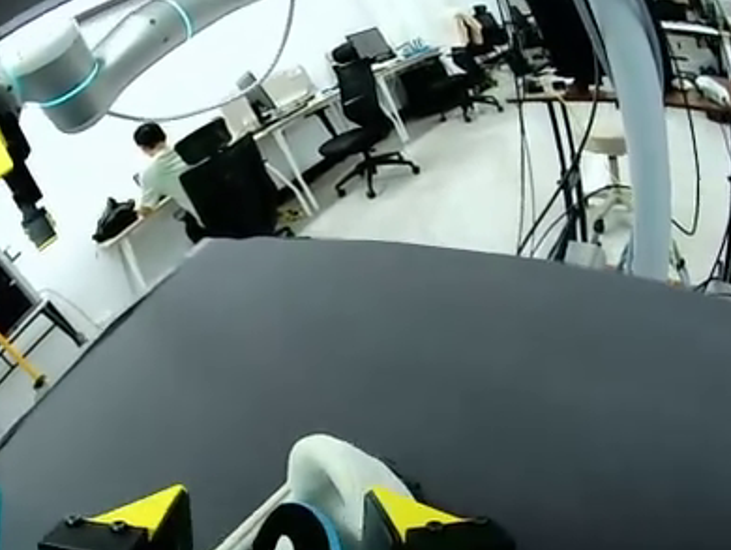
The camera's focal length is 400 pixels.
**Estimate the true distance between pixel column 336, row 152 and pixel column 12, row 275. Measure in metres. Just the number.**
2.41

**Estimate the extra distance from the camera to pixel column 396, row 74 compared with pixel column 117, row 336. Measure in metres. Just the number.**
3.51

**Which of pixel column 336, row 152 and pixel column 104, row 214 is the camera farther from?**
pixel column 336, row 152

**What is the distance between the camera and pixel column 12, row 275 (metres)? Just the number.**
1.74

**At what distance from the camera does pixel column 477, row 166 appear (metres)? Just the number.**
2.69

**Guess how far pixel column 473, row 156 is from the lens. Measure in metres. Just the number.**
2.86

